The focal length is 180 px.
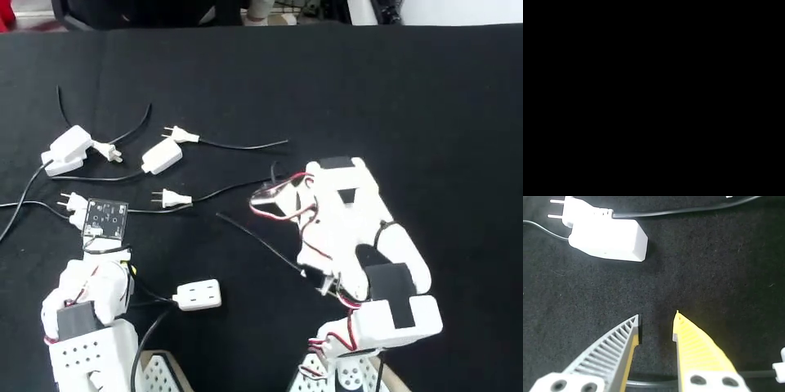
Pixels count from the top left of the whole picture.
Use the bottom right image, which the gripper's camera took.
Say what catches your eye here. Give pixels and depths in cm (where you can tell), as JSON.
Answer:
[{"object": "socket block", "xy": [607, 239], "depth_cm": 16.3}, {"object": "plug", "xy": [564, 208]}]

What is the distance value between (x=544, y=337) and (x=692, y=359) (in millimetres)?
199

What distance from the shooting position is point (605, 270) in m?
0.21

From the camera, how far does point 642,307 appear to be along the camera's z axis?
0.19 m

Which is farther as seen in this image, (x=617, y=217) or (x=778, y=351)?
(x=617, y=217)

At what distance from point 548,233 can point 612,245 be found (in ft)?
0.40

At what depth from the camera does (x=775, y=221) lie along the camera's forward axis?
0.539 ft

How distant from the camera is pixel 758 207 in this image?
16.9cm

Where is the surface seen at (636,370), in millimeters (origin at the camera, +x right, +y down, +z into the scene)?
(-17, 77, 185)

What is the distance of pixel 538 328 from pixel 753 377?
0.23 meters

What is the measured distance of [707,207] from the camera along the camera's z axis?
0.18 metres

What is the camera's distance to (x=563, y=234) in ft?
0.74

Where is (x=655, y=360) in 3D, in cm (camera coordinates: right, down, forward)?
(0.2, 6.5, 18.1)

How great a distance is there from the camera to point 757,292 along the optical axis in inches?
6.41

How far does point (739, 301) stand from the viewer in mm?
166

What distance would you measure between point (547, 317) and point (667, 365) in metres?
0.15

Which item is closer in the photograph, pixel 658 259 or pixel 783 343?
pixel 783 343
